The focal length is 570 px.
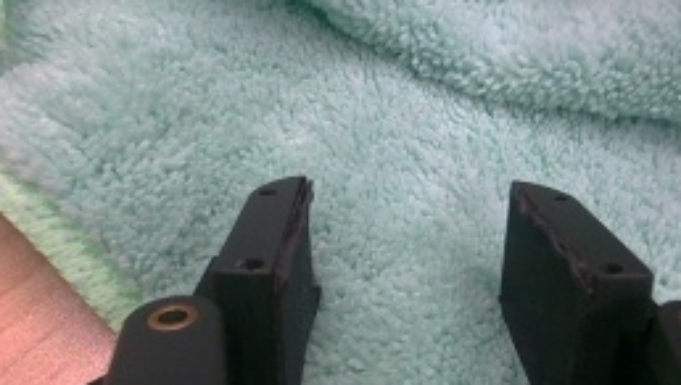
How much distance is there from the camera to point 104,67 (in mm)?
113

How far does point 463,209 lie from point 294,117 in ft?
0.127

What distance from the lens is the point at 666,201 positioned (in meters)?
0.120

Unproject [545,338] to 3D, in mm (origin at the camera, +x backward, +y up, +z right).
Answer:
(-81, -22, 30)

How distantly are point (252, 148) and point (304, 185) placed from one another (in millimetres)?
16

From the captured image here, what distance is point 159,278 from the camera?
0.314 feet

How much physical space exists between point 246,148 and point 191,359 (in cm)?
5.5

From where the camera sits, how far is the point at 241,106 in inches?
4.60

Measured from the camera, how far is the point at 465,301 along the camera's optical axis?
99 mm

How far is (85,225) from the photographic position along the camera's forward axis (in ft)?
0.318

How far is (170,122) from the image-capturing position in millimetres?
110

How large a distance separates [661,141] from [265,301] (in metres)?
0.105

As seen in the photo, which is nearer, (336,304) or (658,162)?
(336,304)

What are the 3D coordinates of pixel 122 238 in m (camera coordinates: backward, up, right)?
(-0.097, -0.008, -0.036)

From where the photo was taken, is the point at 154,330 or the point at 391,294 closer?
the point at 154,330

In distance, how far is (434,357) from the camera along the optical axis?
9.3 cm

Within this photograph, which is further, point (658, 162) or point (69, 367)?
point (658, 162)

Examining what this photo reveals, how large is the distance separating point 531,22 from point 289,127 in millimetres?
62

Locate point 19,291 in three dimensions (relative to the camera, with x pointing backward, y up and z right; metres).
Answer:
(-0.104, -0.018, -0.057)

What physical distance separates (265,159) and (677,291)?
0.085 m

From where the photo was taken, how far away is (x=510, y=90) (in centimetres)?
12.5

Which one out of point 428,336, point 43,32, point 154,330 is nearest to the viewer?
point 154,330

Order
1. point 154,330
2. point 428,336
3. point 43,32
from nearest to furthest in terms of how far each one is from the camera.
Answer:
point 154,330, point 428,336, point 43,32
